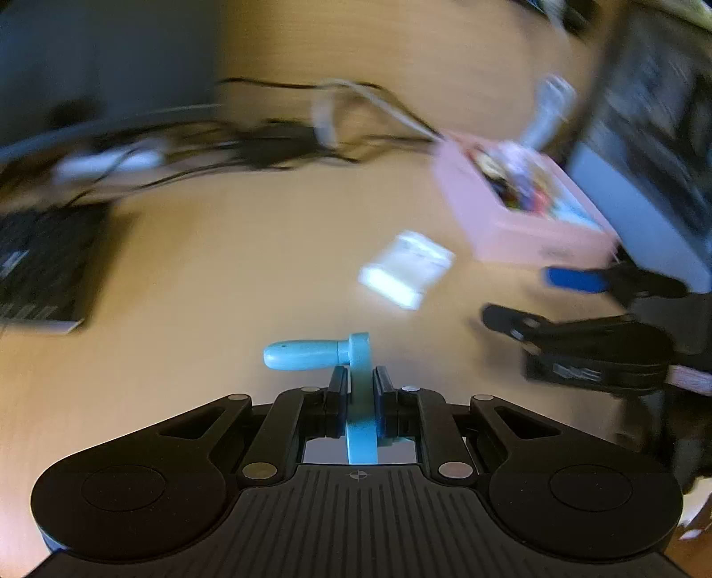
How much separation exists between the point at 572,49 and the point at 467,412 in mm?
628

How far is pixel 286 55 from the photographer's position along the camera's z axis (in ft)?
1.14

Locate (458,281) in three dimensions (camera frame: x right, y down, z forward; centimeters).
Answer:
(9.3, -1.2, 30.6)

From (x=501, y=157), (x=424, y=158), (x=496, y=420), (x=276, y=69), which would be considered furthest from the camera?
(x=424, y=158)

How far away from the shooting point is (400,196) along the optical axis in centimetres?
39.0

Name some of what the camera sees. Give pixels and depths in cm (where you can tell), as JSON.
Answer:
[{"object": "dark keyboard", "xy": [40, 262]}, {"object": "small white packet", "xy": [407, 269], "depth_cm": 28.4}, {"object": "pink box", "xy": [512, 222], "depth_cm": 30.1}]

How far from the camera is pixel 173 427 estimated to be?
0.232 ft

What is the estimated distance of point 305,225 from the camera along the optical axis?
0.32 m

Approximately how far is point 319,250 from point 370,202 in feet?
0.34

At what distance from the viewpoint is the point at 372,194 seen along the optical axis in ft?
1.25

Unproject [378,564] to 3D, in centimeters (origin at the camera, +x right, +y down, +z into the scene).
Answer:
(0.3, 4.0, 3.7)

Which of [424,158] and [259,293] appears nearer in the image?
[259,293]

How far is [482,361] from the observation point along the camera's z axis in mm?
248

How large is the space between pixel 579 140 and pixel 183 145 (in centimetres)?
61.6

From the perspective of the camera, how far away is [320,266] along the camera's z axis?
28.6 centimetres

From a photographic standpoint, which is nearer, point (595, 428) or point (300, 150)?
point (595, 428)

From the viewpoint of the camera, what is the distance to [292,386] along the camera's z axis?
0.681ft

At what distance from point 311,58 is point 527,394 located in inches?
18.02
